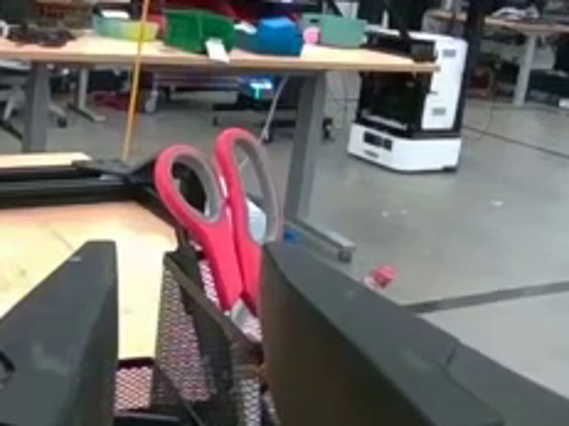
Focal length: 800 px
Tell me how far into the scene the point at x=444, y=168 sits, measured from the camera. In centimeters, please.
approx. 477.2 centimeters

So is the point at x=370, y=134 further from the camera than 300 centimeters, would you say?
yes

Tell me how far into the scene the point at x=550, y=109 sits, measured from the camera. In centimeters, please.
approx. 691.5 centimeters

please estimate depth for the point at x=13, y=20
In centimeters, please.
approx. 295.0 centimeters

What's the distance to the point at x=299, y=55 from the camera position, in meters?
approx. 2.902 meters

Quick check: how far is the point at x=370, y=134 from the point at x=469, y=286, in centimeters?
approx. 172.5 centimeters

